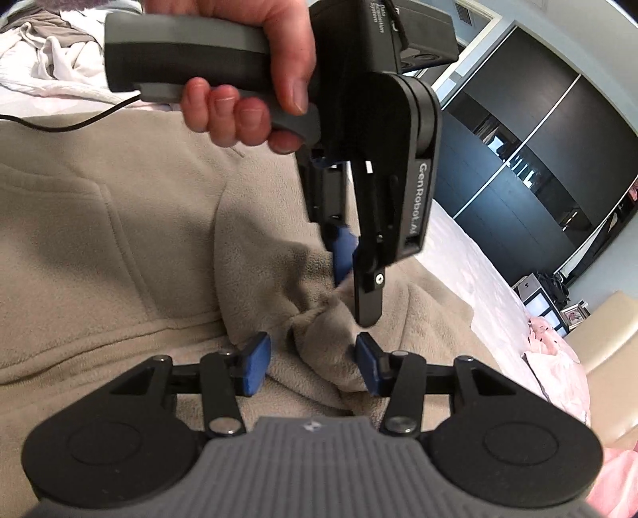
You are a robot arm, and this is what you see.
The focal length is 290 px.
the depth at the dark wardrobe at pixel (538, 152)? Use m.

1.75m

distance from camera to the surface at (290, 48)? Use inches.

4in

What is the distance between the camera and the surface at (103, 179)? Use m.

0.19m

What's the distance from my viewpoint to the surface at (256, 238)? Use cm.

23cm

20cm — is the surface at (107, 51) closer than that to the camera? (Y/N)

Y

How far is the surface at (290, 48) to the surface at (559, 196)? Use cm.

255cm

